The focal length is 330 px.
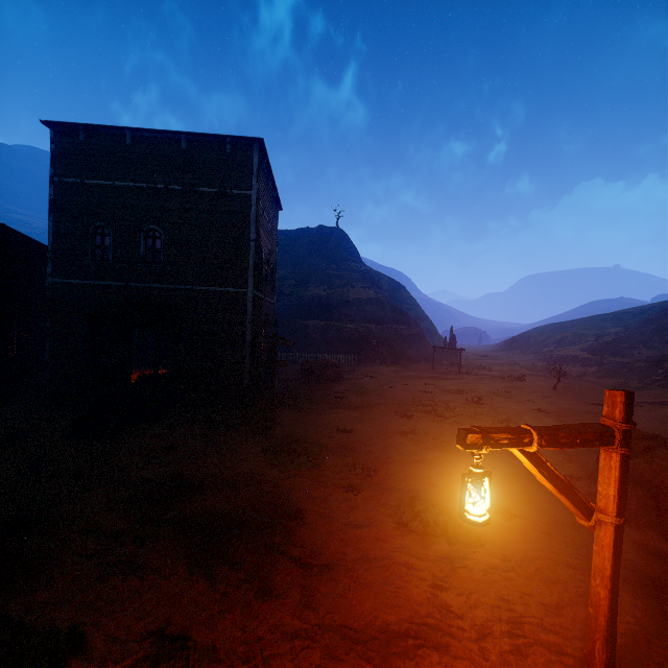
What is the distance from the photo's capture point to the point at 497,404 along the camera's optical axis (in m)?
17.5

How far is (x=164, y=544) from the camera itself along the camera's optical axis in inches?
222

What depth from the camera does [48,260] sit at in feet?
43.7

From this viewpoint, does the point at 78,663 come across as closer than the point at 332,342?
Yes

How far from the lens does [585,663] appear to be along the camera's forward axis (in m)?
3.07

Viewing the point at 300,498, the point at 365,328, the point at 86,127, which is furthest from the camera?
the point at 365,328

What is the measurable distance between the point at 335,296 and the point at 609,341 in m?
30.6

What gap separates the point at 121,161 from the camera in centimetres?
1338

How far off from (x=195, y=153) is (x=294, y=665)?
15628 millimetres

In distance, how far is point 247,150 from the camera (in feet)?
44.8

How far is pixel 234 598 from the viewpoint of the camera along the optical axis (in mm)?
4641

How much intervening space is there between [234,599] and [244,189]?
13415mm

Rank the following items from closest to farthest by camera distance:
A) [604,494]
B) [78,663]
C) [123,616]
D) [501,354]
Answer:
[604,494] < [78,663] < [123,616] < [501,354]

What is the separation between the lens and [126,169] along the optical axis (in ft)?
44.0

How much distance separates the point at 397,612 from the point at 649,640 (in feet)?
10.5

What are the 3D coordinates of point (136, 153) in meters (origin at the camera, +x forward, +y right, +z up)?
(13.41, -7.94, 7.23)

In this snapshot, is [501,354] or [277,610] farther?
[501,354]

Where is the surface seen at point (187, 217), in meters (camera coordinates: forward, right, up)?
(13.59, -5.97, 4.74)

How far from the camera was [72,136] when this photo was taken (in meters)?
13.2

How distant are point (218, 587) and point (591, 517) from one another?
479 cm

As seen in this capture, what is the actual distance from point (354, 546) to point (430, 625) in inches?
68.2

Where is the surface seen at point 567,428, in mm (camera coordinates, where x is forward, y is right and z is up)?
(2844, 1986, -804)

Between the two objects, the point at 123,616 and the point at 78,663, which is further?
the point at 123,616
